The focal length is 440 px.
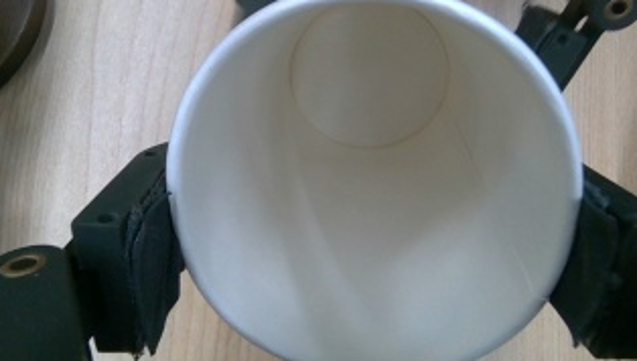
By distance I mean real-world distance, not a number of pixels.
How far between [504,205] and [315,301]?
4.2cm

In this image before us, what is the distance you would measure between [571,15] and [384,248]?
2.65 inches

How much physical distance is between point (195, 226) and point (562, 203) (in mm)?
63

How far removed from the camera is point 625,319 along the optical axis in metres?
0.070

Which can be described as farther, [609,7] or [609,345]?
[609,7]

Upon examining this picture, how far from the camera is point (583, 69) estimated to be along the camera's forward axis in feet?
0.681

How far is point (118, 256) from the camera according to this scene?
2.56 inches

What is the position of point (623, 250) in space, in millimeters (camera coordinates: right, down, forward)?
(44, 10, 66)

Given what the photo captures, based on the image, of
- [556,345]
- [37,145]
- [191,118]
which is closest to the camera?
[191,118]

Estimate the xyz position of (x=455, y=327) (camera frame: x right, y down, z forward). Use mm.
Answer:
(25, 27, 84)

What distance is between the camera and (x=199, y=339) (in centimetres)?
16.3

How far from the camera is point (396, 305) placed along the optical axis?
91 mm

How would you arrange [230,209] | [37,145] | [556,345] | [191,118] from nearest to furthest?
[191,118] < [230,209] < [37,145] < [556,345]

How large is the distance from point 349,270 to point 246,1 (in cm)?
7.0

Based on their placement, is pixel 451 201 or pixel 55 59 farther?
pixel 55 59

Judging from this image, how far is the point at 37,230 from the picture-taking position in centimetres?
15.6

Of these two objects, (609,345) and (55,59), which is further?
(55,59)

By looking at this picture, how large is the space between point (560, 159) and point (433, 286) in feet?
0.117

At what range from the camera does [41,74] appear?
0.161 m

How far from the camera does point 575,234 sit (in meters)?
0.075

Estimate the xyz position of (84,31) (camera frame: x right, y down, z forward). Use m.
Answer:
(-0.091, -0.058, 0.165)

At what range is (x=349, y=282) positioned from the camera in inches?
3.73

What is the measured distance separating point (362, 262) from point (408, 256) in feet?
0.034
